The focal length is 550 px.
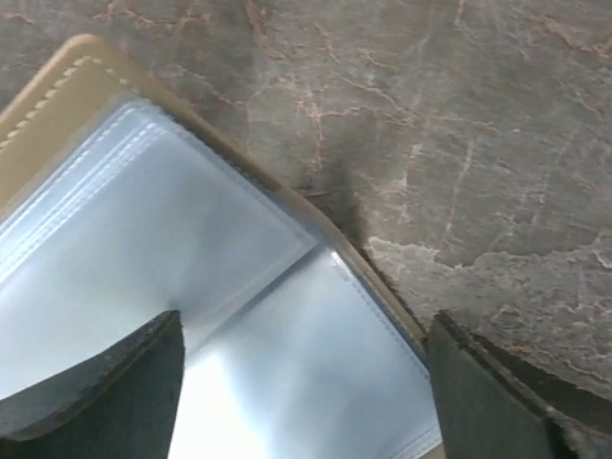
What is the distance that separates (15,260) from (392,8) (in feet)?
0.405

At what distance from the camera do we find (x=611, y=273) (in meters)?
0.141

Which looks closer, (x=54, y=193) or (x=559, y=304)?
(x=54, y=193)

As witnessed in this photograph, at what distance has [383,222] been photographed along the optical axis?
0.162 metres

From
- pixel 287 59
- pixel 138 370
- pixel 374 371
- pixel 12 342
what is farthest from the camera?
pixel 287 59

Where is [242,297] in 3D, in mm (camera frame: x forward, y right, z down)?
(146, -17, 18)

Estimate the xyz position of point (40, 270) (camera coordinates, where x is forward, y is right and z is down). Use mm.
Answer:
(123, -59, 9)

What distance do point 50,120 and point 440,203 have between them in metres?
0.101

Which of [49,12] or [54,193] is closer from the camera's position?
[54,193]

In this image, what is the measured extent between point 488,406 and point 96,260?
0.088 meters

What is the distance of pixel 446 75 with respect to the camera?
6.27 inches

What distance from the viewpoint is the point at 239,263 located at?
138 millimetres

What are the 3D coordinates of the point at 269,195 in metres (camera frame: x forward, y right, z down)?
(0.131, -0.009, -0.008)

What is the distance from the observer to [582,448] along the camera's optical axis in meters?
0.064

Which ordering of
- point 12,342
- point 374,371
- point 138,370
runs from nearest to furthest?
point 138,370 → point 12,342 → point 374,371

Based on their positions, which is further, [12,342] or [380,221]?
[380,221]

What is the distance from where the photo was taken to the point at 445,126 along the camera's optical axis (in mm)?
158

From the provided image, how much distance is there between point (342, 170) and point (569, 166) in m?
0.063

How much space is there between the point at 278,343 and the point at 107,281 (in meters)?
0.049

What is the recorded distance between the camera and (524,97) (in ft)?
0.497

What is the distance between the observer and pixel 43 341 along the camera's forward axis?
0.440ft

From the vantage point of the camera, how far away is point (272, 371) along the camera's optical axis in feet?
0.502

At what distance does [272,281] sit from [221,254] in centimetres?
1.9
